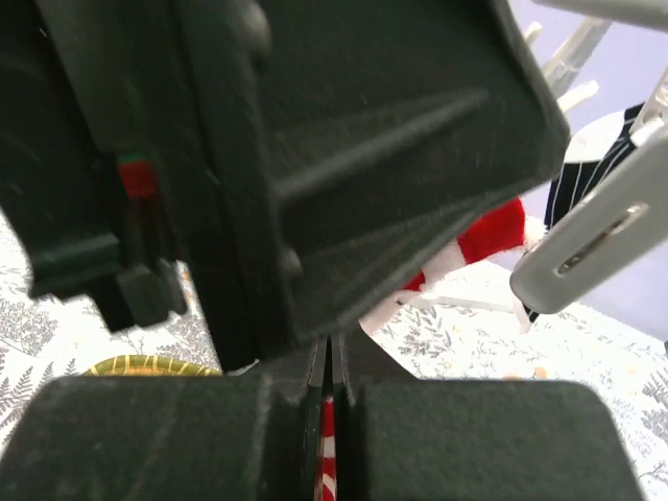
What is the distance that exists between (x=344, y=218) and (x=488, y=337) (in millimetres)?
584

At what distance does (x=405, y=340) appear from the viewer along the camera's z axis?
21.72 inches

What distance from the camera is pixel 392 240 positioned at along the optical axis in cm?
7.2

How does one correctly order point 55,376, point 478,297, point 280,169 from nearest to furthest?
1. point 280,169
2. point 55,376
3. point 478,297

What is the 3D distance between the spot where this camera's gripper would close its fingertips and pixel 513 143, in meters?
0.089

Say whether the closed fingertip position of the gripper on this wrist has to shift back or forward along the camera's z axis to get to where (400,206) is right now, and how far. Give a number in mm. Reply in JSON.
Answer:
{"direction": "back", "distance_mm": 78}

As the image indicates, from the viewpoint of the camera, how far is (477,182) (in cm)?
7.8

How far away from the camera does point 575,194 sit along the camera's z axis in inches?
12.24

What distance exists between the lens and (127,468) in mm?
30

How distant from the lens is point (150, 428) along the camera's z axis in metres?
0.032

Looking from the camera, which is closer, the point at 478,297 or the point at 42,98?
the point at 42,98

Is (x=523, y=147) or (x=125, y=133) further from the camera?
(x=523, y=147)

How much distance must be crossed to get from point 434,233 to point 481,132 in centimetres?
2.0

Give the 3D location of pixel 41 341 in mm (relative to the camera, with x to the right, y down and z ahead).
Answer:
(-314, 93, 434)

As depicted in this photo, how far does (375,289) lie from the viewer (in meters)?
0.065

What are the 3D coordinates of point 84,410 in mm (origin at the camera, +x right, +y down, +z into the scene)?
(-20, 13, 33)

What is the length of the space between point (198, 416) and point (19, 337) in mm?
519

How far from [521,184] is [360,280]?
0.044 m

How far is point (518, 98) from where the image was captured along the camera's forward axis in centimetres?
7.4

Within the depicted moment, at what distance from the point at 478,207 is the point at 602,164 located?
27.5 centimetres

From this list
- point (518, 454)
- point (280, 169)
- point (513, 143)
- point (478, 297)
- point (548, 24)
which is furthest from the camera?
point (478, 297)

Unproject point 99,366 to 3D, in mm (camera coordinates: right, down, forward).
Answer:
(-228, 109, 395)

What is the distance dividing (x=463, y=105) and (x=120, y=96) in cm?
5.2

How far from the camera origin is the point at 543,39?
20.82 inches

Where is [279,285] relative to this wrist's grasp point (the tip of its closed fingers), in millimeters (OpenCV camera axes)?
(-5, -15, -99)

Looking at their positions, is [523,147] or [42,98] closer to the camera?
[42,98]

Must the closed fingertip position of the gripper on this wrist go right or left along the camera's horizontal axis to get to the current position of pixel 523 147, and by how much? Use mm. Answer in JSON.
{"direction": "right", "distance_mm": 39}
